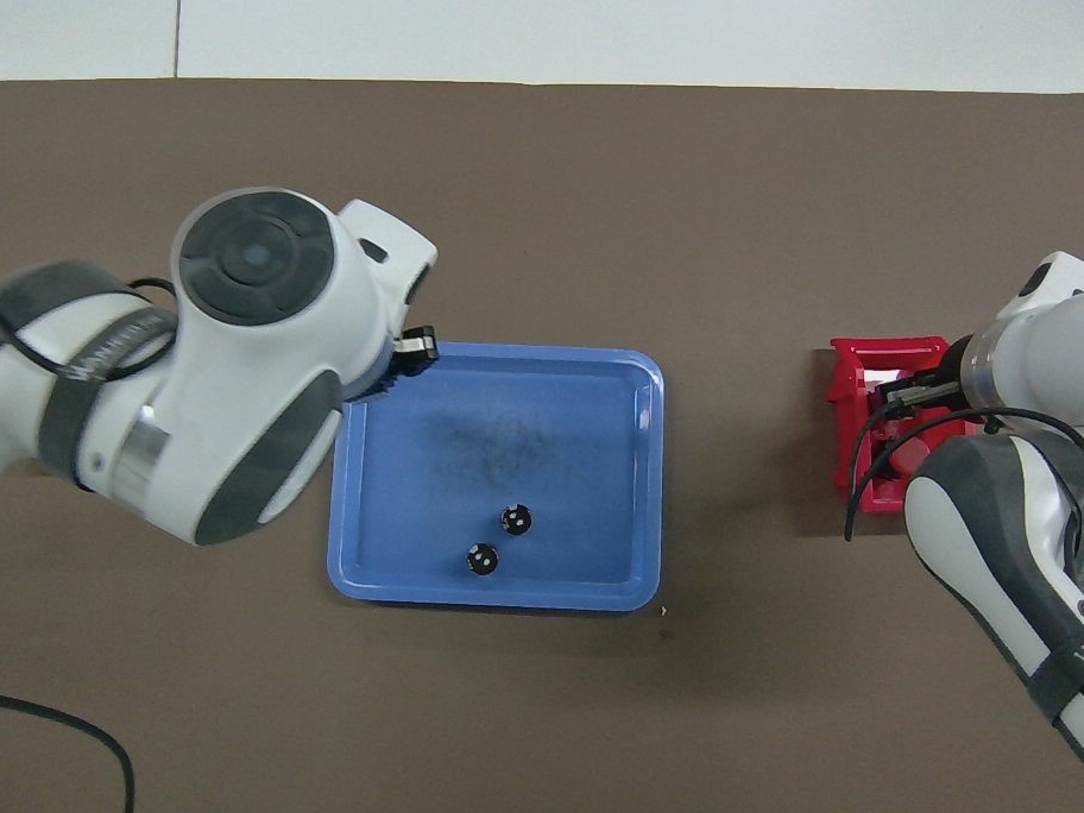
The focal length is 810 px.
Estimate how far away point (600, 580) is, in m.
0.840
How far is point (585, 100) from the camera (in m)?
0.891
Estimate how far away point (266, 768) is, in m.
0.817
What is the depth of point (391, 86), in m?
0.894
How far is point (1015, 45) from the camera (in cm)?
90.8
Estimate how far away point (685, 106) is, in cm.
89.2
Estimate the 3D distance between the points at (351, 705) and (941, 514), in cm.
58.6
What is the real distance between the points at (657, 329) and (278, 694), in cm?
54.6
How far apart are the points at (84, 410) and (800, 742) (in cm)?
73.7
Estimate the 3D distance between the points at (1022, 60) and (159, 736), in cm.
117.4
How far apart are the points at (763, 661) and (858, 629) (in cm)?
10.4
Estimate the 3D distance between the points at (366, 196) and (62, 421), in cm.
58.5
